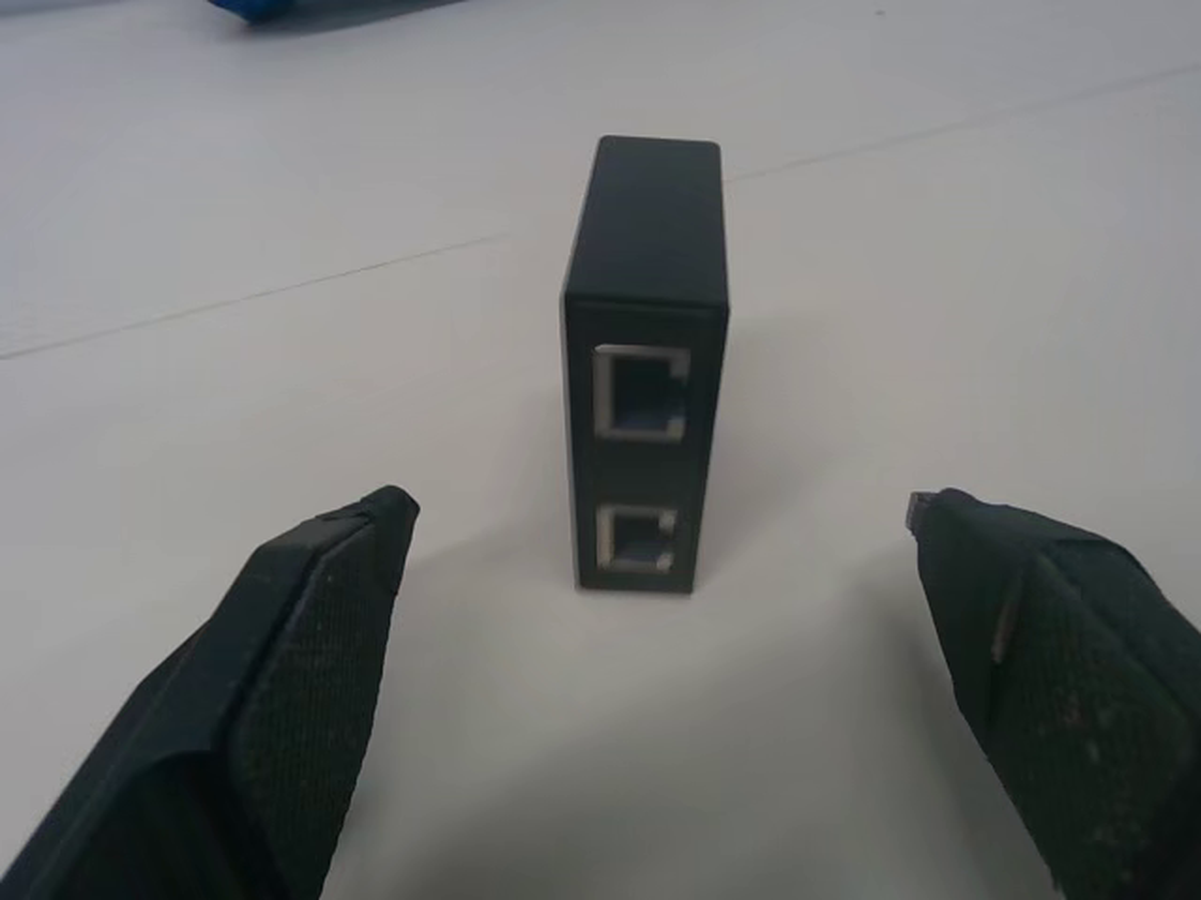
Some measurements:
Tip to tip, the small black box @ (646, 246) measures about 7.1 centimeters.
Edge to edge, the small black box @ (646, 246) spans 1.9 centimeters.
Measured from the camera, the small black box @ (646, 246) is 9.2 centimeters away.
